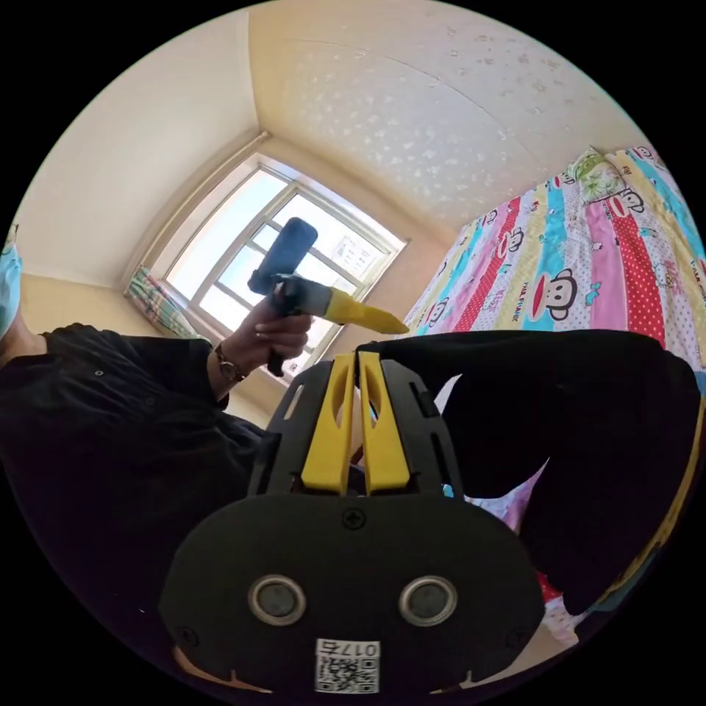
- How much distance separates the camera from the point at (403, 301)? Answer in m. Answer in a sentence.
- The image puts the point at (403, 301) at a depth of 1.91 metres.
- Is the point at (365, 229) further back in the scene than the point at (401, 527)? Return a boolean.
- True
- How far is the point at (401, 527) from the point at (324, 339)? Answer in m. Answer in a sentence.
- The actual distance between the point at (401, 527) and the point at (324, 339) is close to 2.07 metres.
